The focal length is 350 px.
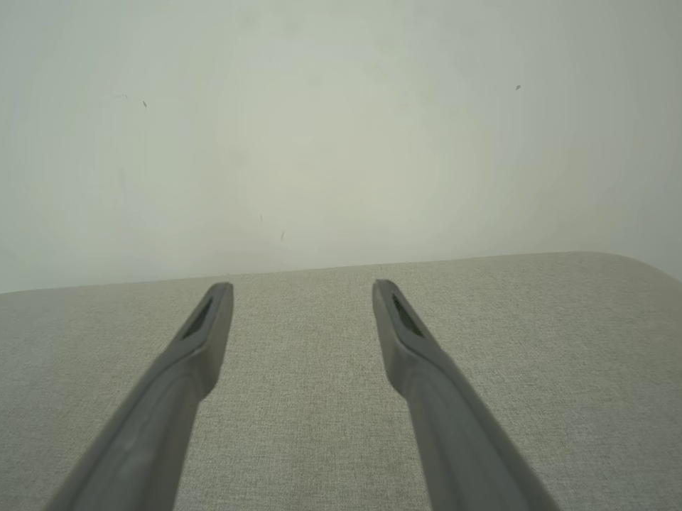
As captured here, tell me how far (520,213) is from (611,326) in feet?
1.072

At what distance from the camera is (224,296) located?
0.329ft

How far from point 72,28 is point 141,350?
53.8cm

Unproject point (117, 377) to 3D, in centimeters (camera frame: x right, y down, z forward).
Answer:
(-20.7, 11.2, 29.8)

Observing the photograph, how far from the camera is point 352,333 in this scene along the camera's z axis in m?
0.334

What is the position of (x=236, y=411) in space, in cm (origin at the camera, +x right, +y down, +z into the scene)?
(-8.1, 12.1, 25.7)

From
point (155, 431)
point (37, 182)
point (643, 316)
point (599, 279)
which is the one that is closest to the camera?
point (155, 431)

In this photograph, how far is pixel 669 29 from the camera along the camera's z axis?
510 mm

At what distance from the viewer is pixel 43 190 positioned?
2.033ft

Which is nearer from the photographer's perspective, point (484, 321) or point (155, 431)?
point (155, 431)

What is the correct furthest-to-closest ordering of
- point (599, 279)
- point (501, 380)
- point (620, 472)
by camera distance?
point (599, 279) > point (501, 380) > point (620, 472)

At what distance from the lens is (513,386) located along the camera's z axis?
264 mm

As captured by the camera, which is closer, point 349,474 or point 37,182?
point 349,474

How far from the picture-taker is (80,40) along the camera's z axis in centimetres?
53.0

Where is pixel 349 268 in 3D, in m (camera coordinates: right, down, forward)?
(0.011, 0.018, 0.487)

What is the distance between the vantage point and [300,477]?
0.210 m

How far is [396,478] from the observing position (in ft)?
0.680

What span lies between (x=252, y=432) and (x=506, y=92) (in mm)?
574

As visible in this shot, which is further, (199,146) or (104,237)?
(104,237)

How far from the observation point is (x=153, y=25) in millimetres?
523

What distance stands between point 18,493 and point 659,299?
58.1 centimetres

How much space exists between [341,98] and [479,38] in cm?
20.9

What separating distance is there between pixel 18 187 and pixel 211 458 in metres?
0.715
